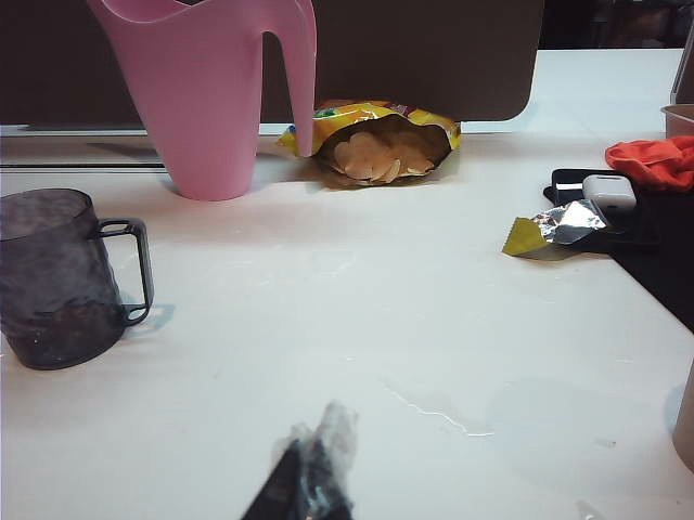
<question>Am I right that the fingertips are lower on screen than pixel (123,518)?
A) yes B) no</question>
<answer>B</answer>
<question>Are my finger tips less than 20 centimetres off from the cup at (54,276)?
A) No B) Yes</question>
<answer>A</answer>
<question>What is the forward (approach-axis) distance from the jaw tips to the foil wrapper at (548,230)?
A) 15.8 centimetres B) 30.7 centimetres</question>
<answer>B</answer>
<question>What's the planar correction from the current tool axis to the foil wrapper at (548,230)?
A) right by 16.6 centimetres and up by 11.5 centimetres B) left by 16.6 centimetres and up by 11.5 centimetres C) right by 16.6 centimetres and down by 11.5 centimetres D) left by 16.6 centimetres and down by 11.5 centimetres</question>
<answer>C</answer>
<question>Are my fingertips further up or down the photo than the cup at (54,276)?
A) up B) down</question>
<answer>B</answer>
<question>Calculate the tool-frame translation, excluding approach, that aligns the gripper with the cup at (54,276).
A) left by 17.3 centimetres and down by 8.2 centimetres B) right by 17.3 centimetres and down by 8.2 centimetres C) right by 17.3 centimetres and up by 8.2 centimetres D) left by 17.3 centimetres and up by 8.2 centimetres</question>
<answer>A</answer>
